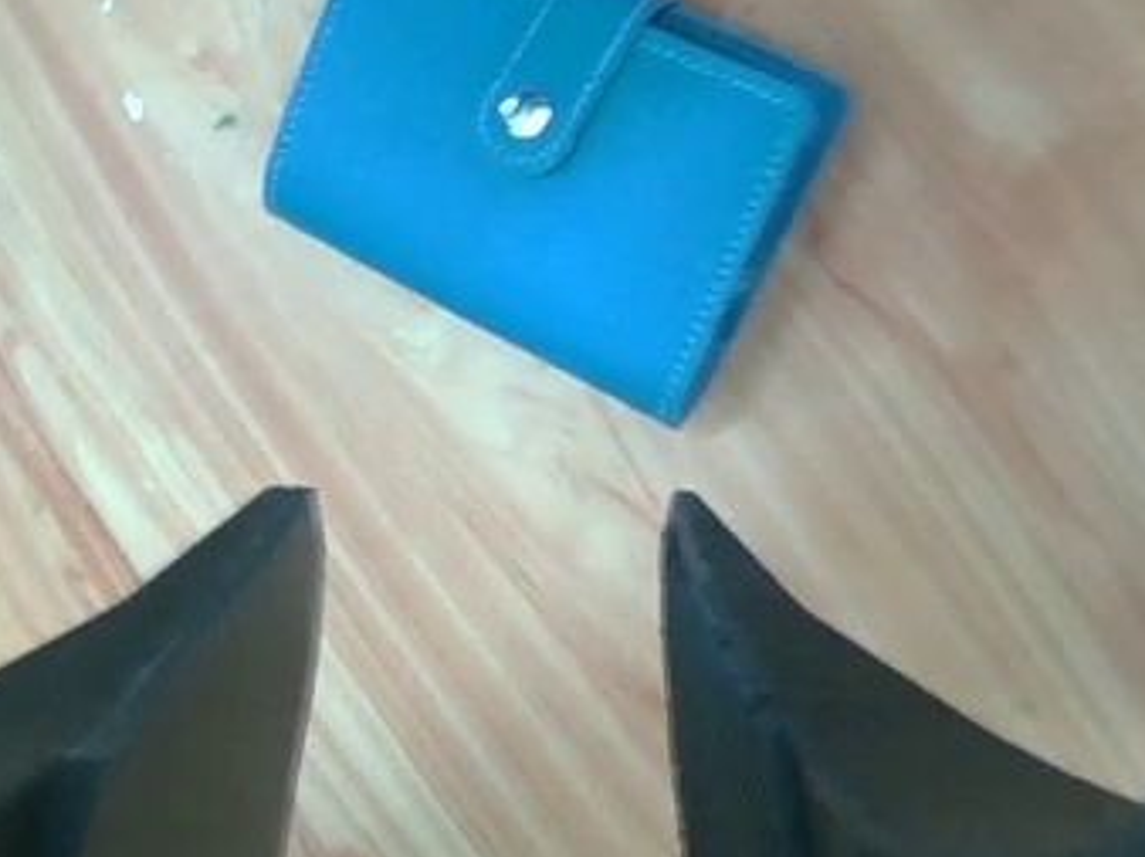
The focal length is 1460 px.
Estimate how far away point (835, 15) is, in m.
0.30
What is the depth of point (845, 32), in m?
0.30
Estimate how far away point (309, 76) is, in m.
0.31
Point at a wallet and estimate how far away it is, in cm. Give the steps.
Pixel: (553, 140)
Edges: (320, 23), (770, 258)
Apparent size = sqrt((770 - 320)**2 + (258 - 23)**2) = 508 px
True size ~ 10.7 cm
Depth = focal length * true size / apparent size = 1460 * 10.7 / 508 = 30.8 cm
